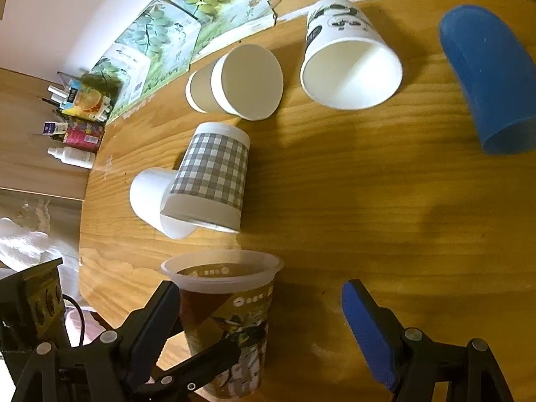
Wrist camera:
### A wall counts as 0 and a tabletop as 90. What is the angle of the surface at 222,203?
18 degrees

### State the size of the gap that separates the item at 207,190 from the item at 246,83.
0.010 m

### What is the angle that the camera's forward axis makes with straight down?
34 degrees

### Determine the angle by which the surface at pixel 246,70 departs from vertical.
8 degrees

